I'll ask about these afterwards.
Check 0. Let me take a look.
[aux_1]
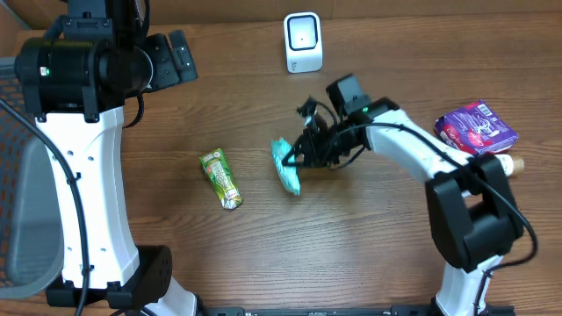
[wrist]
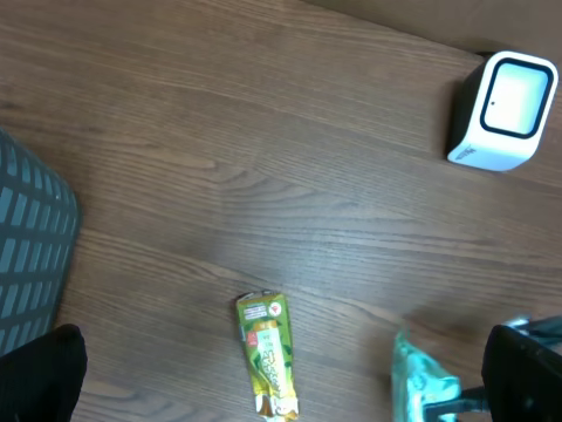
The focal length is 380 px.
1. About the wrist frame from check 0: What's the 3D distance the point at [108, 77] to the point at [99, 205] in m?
Approx. 0.164m.
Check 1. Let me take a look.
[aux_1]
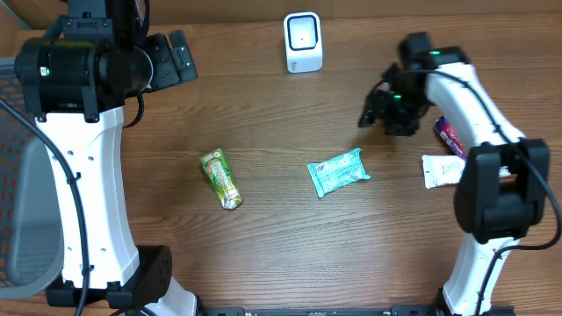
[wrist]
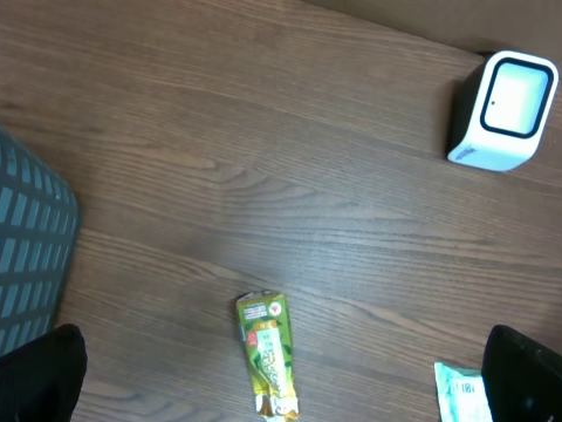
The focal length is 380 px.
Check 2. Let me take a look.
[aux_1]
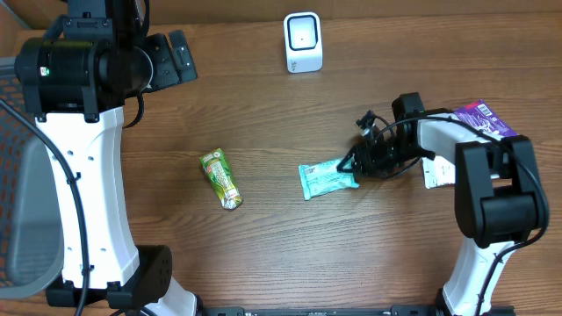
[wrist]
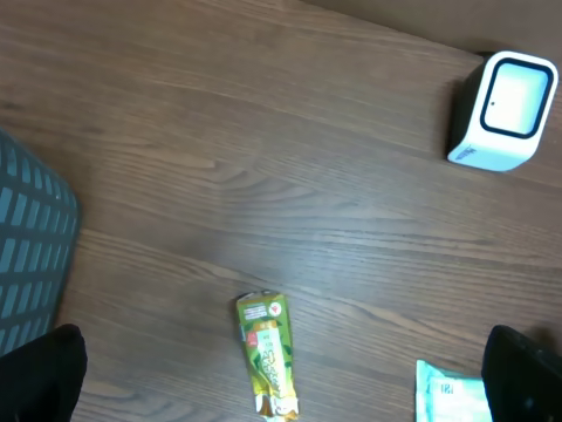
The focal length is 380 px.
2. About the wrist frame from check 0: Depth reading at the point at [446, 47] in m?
Approx. 0.531m.
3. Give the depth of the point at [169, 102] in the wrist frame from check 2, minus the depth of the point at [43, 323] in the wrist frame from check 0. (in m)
0.099m.
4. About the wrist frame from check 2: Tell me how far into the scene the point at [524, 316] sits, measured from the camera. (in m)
Approx. 0.482m.
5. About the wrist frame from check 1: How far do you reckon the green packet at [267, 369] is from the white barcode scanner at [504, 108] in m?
Approx. 0.401m.
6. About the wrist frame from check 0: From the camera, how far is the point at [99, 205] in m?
Approx. 0.457m.
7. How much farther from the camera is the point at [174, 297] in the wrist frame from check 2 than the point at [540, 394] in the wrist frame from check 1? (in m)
0.379m.
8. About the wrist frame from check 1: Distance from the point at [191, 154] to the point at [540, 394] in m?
Approx. 0.450m.
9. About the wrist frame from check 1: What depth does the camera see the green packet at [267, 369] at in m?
Approx. 0.400m.
